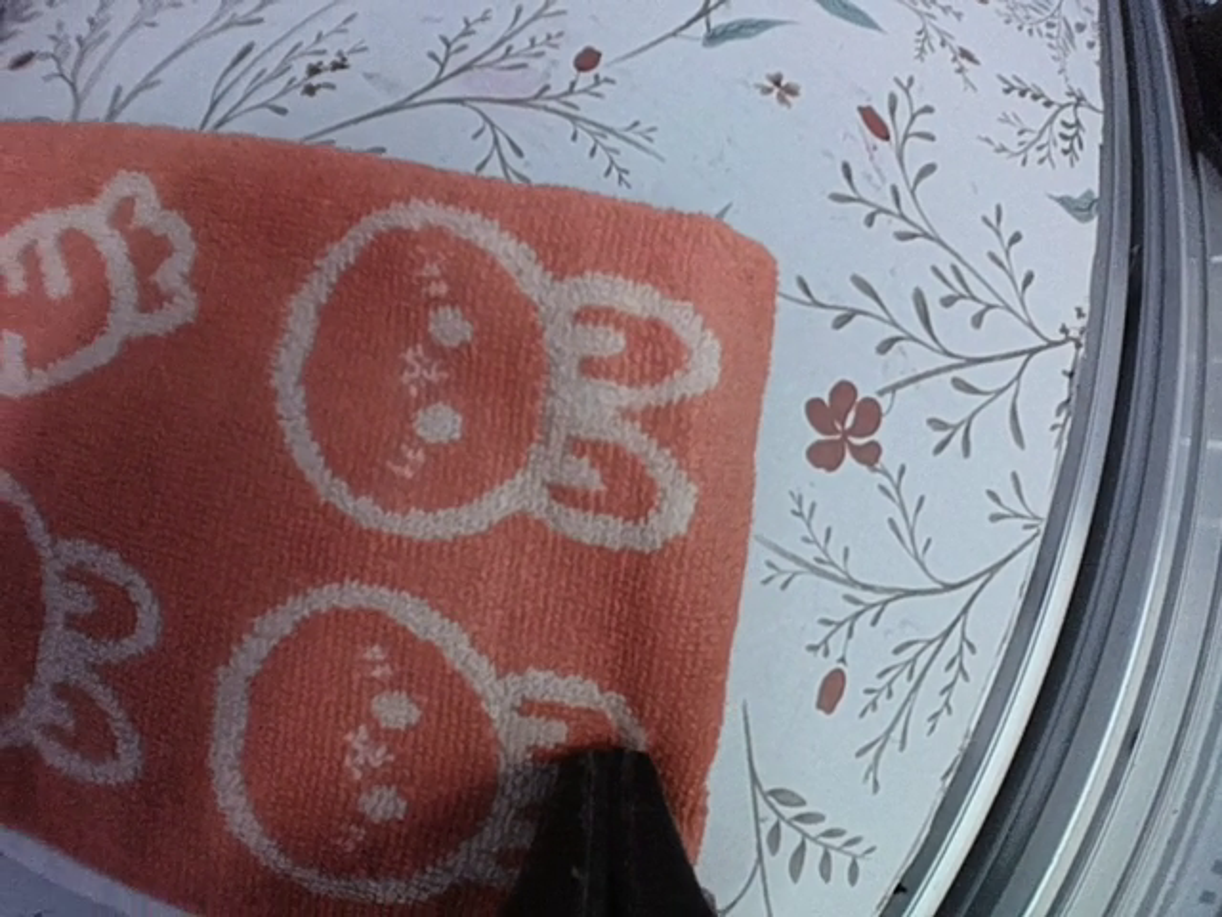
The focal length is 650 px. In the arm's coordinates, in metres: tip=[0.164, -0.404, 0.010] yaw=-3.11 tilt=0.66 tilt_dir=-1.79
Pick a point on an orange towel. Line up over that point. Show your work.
Orange towel: pixel (379, 444)
Where the gripper would land: (600, 769)
Offset right in the image ≈ -0.034 m
Offset up in the image ≈ 0.051 m
Image right, in the arm's axes = (cos(yaw), sin(yaw)) = (cos(-3.11), sin(-3.11)) = (-1.000, -0.032)
Image up, in the arm's axes = (-sin(yaw), cos(yaw)) = (0.032, -1.000)
Move = offset right * image right + offset up * image up = -0.034 * (-1.000, -0.032) + 0.051 * (0.032, -1.000) = (0.036, -0.050) m
Target = tip + move = (0.164, -0.404) + (0.036, -0.050) = (0.200, -0.454) m
Length of the move = sqrt(0.036^2 + (-0.050)^2) = 0.062 m
Lined up already (within 0.02 m)? 0.062 >= 0.02, so no
